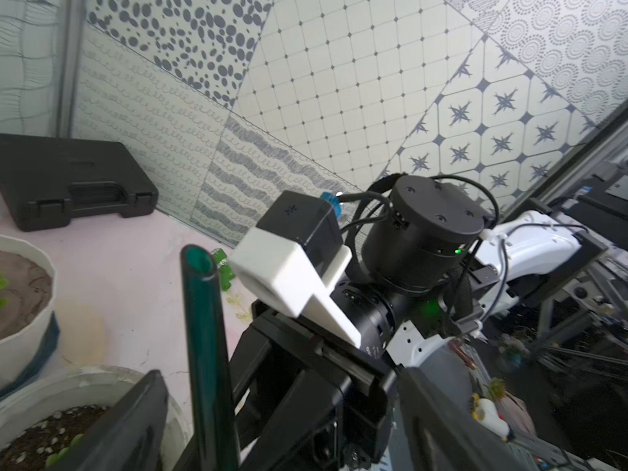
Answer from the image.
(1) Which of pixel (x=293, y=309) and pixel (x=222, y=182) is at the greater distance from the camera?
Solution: Pixel (x=222, y=182).
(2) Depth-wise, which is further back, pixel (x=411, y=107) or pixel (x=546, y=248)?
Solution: Pixel (x=411, y=107).
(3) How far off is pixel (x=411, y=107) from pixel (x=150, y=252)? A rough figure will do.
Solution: ~590 mm.
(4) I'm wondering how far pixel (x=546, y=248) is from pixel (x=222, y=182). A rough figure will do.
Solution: ~602 mm.
